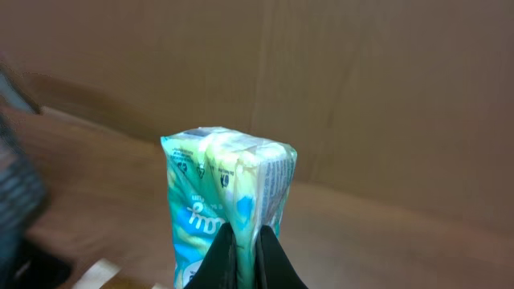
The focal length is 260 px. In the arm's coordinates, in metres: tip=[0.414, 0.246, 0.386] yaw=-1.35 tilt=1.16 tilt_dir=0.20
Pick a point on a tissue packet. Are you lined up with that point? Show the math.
Tissue packet: pixel (230, 167)
Where the gripper would land if it went straight down: (254, 239)
Offset right in the image ≈ -0.009 m
Offset up in the image ≈ 0.011 m
Image right, in the arm's axes = (cos(yaw), sin(yaw)) = (cos(-1.35), sin(-1.35)) = (0.219, -0.976)
Image up, in the arm's axes = (-sin(yaw), cos(yaw)) = (0.976, 0.219)
Move = offset right · image right + offset up · image up = -0.009 · (0.219, -0.976) + 0.011 · (0.976, 0.219) = (0.009, 0.011) m
New position = tip + move = (0.414, 0.246) + (0.009, 0.011) = (0.423, 0.257) m
Length of the move = √(0.009² + 0.011²) = 0.014 m
Lined up (within 0.02 m)? 0.014 < 0.02, so yes
